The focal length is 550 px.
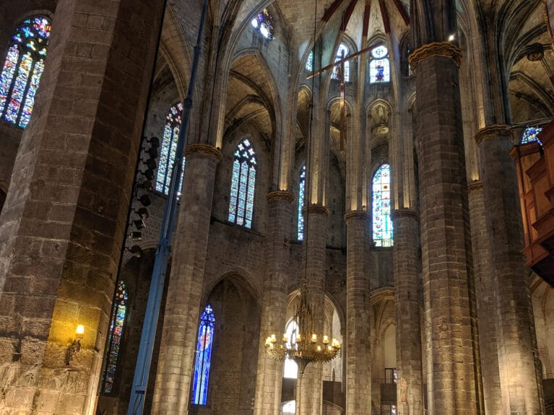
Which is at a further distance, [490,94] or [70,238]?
[490,94]

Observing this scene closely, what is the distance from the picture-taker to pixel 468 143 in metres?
19.6

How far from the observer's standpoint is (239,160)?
26900mm

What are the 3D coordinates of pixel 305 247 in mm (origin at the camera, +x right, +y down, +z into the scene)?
(1065, 1502, 20600)

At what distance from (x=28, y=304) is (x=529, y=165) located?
26.9 ft

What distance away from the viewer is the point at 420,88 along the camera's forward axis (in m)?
13.8

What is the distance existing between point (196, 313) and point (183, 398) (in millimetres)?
2411

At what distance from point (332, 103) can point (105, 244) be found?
1931 cm

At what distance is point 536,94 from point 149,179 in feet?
65.8

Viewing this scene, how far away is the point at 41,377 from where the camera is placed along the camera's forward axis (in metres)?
5.72

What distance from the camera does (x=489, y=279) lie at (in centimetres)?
1738

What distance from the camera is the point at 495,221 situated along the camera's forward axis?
51.4 feet

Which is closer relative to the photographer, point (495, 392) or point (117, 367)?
point (495, 392)

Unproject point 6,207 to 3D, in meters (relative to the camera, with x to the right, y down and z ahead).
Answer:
(-3.26, 0.00, 6.69)

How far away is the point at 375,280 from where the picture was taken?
2683 cm

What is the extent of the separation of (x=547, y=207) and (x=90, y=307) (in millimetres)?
6302

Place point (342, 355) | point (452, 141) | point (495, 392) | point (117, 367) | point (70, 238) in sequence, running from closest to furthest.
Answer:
point (70, 238), point (452, 141), point (495, 392), point (117, 367), point (342, 355)

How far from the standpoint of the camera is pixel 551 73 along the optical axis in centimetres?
2255

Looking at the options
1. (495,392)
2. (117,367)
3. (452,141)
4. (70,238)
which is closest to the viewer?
(70,238)

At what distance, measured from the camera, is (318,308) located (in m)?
19.7

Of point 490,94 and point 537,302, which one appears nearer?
point 490,94

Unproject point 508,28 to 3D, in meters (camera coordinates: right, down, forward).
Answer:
(8.10, -6.25, 19.15)

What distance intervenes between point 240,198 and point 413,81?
31.1 ft
